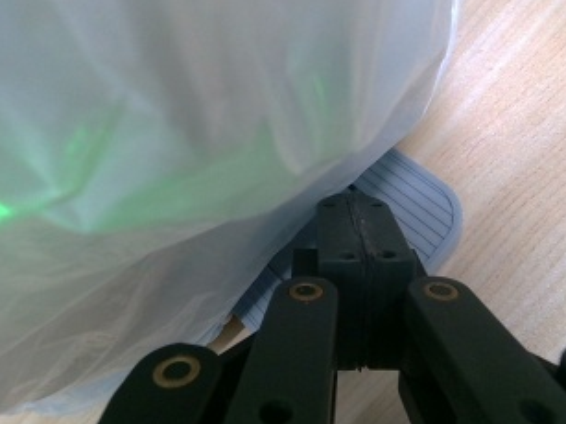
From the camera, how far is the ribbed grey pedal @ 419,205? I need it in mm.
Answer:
113 mm
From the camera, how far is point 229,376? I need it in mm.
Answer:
61 mm
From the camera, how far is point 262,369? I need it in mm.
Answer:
52 mm
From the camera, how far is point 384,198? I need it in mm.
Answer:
116 mm
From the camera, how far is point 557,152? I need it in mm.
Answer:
110 mm
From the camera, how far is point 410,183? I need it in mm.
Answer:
116 mm
